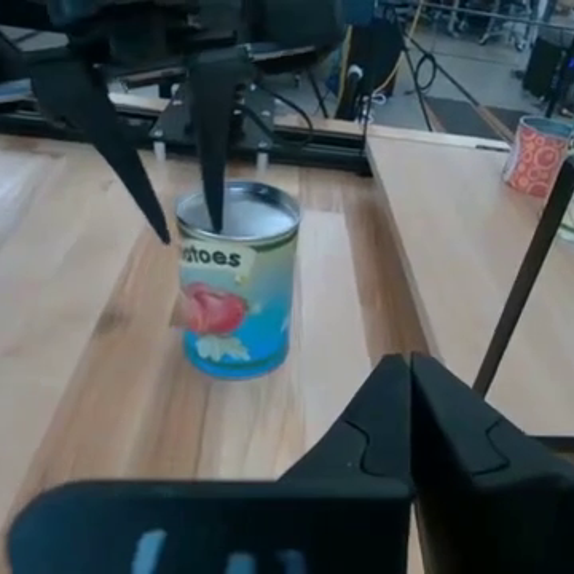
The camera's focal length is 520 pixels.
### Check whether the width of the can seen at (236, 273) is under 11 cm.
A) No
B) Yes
B

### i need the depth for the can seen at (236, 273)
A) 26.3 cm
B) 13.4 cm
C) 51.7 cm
A

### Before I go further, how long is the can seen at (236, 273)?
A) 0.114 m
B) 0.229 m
A

